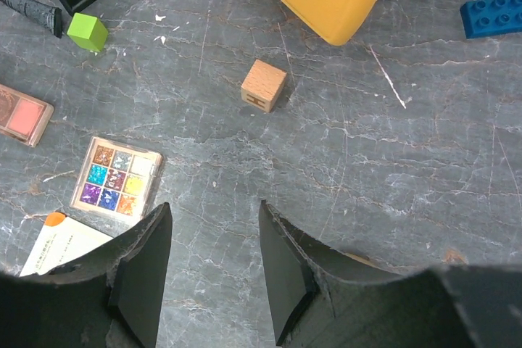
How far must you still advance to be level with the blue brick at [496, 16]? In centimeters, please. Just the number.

20.3

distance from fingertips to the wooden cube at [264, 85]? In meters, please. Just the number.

0.157

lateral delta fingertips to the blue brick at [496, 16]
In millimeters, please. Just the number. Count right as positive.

248

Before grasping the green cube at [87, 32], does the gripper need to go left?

yes

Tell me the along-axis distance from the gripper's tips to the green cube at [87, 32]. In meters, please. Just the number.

0.216

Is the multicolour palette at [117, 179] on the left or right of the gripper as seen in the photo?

left

